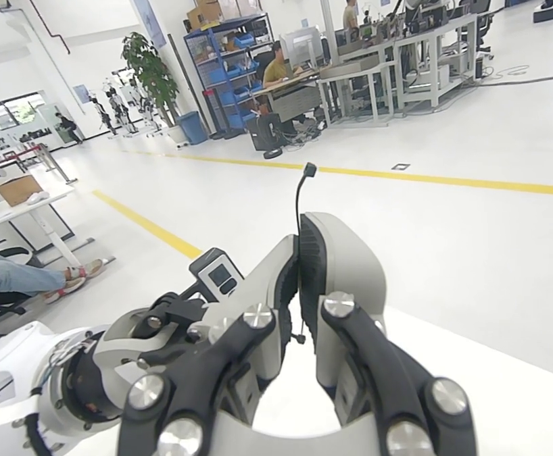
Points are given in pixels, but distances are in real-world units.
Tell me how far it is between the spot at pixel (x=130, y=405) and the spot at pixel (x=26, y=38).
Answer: Around 8.65m
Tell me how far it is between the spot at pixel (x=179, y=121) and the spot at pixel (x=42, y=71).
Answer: Around 3.51m
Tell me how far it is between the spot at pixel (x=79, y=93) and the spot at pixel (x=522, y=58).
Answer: Around 8.13m
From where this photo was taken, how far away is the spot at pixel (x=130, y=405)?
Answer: Around 0.07m
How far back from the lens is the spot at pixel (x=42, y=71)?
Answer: Around 6.51m
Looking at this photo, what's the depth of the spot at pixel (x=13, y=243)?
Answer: Around 3.03m
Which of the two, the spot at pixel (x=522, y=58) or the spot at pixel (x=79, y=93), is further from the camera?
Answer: The spot at pixel (x=79, y=93)
